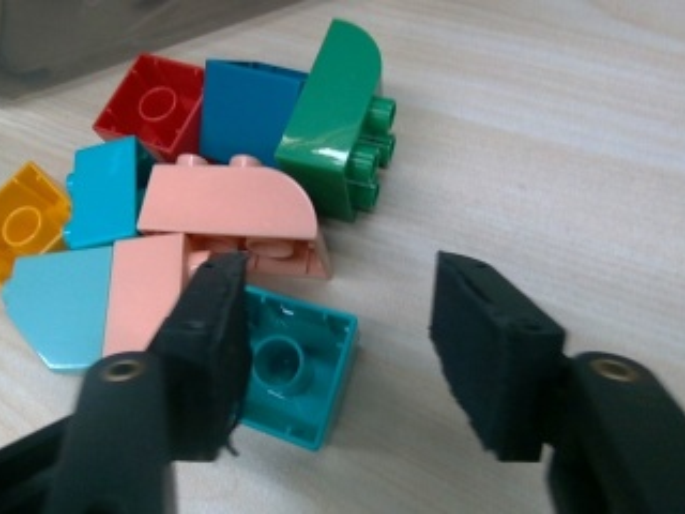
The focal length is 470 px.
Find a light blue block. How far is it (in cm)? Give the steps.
Pixel: (56, 285)
Endpoints: (48, 366), (59, 253)
Span in the image = sqrt((59 - 48)^2 + (366 - 253)^2) = 114 px
Real span ≈ 2.9 cm
Distance from the camera = focal length * real span / span in the image = 470 * 2.9 / 114 = 12.0 cm
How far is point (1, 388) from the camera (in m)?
0.147
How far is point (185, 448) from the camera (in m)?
0.072
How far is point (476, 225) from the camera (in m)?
0.139
